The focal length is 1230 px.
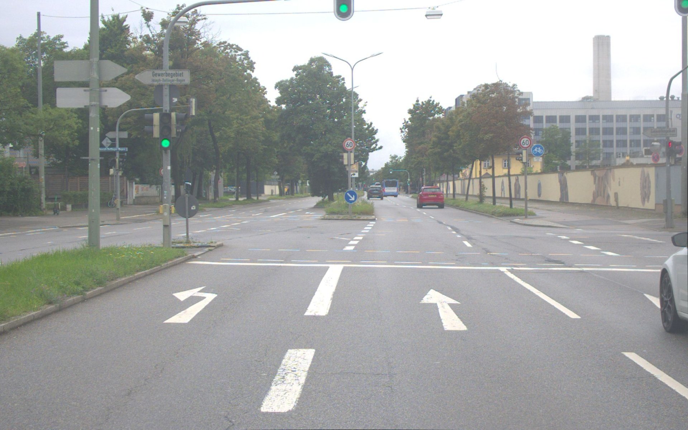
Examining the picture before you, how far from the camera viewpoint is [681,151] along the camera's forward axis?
44660mm

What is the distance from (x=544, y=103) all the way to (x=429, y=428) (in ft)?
186

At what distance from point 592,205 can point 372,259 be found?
53.2 metres

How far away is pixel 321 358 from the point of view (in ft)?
35.4

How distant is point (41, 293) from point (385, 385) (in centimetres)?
617

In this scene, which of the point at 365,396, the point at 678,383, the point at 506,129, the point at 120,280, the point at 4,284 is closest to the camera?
the point at 365,396

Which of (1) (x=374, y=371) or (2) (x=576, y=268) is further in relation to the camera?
(2) (x=576, y=268)

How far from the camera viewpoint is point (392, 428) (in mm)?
7875

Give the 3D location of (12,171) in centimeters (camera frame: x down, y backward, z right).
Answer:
(-216, -6770, -1819)

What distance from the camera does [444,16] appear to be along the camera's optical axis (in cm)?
5065

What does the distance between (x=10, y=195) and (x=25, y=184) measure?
101 centimetres

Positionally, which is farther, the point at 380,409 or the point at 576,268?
the point at 576,268

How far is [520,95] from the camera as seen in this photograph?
6269cm

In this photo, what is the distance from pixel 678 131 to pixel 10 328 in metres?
36.4

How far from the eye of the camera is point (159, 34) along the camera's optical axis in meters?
79.2

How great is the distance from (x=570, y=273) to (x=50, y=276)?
9.82 meters

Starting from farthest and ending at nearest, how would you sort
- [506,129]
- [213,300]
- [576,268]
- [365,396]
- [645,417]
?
[506,129], [576,268], [213,300], [365,396], [645,417]

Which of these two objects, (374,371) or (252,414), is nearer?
(252,414)

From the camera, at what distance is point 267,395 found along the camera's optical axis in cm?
889

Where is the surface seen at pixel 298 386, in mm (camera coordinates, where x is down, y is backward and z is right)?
(1322, -9276, -324)

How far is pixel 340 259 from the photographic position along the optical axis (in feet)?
82.4

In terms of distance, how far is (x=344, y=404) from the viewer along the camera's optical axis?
8562 millimetres

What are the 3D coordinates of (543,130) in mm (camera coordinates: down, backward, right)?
(-4124, -63571, 10448)
